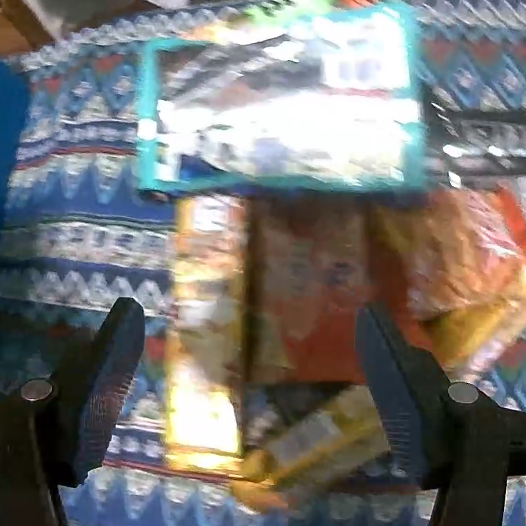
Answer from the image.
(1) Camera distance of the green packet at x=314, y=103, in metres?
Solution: 0.196
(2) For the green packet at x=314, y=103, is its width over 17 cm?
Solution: No.
